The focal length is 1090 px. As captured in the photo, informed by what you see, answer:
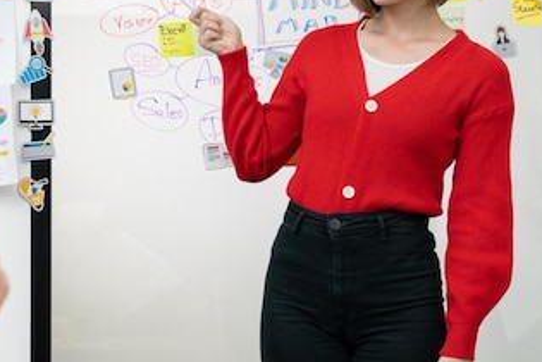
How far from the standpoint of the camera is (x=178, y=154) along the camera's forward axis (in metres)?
2.56

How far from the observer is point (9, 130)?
7.97ft

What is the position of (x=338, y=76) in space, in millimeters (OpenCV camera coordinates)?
(124, -194, 2055)

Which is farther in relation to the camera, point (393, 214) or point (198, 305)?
point (198, 305)

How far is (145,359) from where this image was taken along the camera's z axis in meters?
2.58

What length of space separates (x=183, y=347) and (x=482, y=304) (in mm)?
849

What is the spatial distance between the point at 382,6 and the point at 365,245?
50 cm

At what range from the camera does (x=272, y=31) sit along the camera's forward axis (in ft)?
8.50

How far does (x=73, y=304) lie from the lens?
2.54 metres

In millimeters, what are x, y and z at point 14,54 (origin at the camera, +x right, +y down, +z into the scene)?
(-579, -287, 2428)

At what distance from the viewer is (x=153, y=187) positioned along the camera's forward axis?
2.56m

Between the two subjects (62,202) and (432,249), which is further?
(62,202)

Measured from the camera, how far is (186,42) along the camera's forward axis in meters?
2.55

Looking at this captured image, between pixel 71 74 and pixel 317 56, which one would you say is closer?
pixel 317 56

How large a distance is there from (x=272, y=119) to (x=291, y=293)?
363 millimetres

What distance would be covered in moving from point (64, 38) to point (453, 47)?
3.06ft

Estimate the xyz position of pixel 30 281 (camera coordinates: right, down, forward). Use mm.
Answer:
(-547, 230, 2449)

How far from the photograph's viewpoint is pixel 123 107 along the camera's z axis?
8.32 ft

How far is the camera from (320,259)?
1.97m

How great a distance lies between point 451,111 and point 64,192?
3.17 feet

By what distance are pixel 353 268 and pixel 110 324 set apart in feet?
2.70
